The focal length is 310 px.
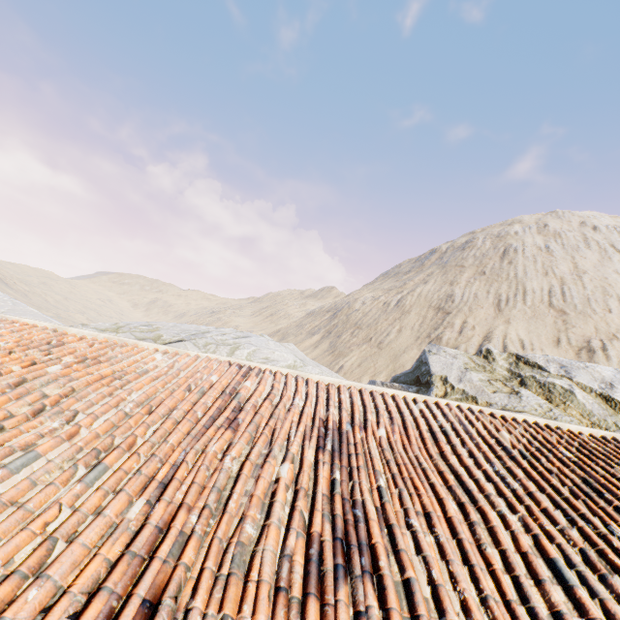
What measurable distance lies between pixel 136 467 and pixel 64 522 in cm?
66

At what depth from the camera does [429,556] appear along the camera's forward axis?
7.61 ft

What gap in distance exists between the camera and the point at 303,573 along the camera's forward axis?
2.08 m

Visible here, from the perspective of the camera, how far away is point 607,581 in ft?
8.00

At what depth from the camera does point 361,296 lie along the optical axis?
63.3 metres

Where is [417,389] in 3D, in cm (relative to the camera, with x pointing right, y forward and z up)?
(504, 1459, -376)

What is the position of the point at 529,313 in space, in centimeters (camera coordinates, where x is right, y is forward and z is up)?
(2727, 3853, -42)

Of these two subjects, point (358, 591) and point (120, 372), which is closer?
point (358, 591)

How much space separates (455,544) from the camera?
253 centimetres

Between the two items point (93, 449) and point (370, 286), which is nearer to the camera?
point (93, 449)

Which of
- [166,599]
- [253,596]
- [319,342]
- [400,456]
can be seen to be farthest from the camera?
[319,342]

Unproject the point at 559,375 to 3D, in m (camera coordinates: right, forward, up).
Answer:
(10.05, 12.49, -2.64)

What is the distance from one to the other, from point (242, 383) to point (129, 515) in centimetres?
259

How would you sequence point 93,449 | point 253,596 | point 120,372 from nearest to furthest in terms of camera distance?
point 253,596
point 93,449
point 120,372

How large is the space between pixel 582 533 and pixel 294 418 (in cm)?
303

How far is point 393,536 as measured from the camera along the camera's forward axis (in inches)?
97.0

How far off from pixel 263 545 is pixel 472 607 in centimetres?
141

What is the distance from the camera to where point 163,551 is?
200 centimetres

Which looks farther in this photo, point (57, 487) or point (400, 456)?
point (400, 456)

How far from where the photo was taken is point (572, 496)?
11.3 feet

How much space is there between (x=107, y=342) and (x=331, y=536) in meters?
4.99

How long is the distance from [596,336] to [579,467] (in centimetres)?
3829

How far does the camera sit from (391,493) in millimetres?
2973
